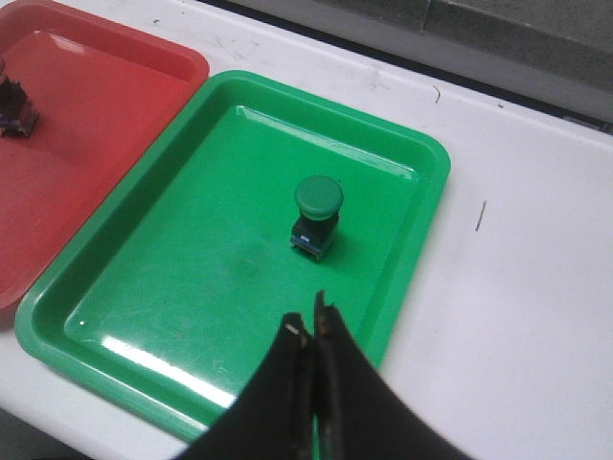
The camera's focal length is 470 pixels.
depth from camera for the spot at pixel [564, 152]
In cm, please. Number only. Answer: 49.6
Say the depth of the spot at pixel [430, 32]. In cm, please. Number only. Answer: 50.0
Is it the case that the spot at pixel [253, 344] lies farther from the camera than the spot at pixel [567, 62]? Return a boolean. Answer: false
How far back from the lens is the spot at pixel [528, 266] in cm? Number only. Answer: 42.0
